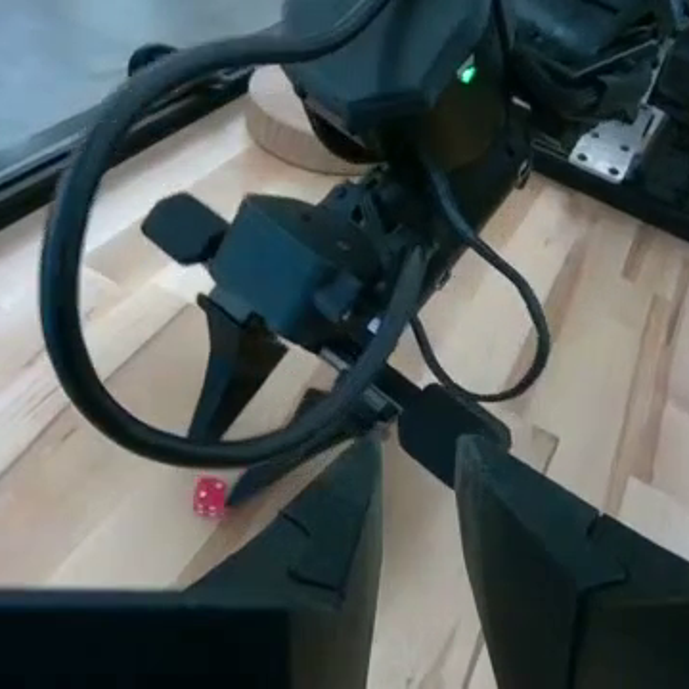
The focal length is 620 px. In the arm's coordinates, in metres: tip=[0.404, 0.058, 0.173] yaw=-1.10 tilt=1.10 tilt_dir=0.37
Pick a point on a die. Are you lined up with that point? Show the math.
Die: pixel (209, 498)
Spot straight below the gripper: below the picture
Offset right in the picture ≈ -0.051 m
Offset up in the picture ≈ 0.088 m
Picture right, in the arm's axes = (cos(yaw), sin(yaw)) = (cos(-1.10), sin(-1.10)) = (0.454, -0.891)
Picture up, in the arm's axes = (-sin(yaw), cos(yaw)) = (0.891, 0.454)
Move = offset right · picture right + offset up · picture up = -0.051 · (0.454, -0.891) + 0.088 · (0.891, 0.454) = (0.055, 0.085) m
New position = tip + move = (0.404, 0.058) + (0.055, 0.085) = (0.459, 0.143) m
Length of the move = √(0.055² + 0.085²) = 0.101 m
Lined up (within 0.02 m)? 0.101 ≥ 0.02, so no
